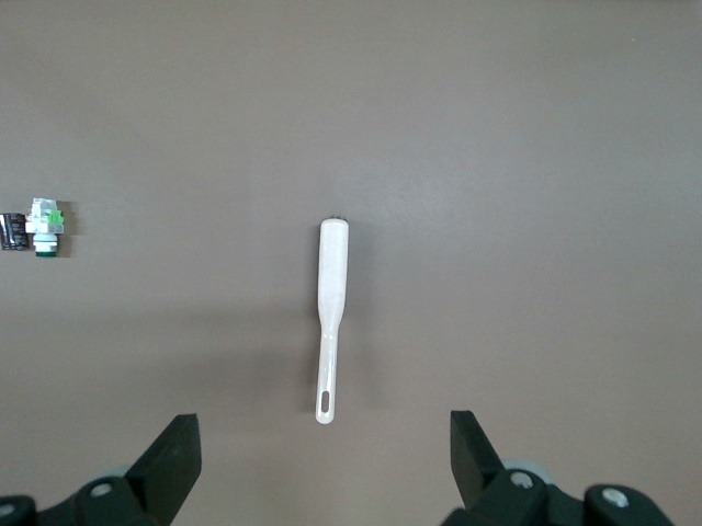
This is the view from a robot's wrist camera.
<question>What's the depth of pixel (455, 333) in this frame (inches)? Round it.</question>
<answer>25 inches</answer>
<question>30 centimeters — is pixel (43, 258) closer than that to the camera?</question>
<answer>no</answer>
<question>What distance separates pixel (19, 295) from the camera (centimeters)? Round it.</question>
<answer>62 centimeters</answer>
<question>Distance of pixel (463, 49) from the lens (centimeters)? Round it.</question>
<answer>61 centimeters</answer>
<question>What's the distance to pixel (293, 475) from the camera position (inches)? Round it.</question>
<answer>25 inches</answer>
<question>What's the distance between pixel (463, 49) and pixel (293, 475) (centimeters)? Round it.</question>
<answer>68 centimeters</answer>
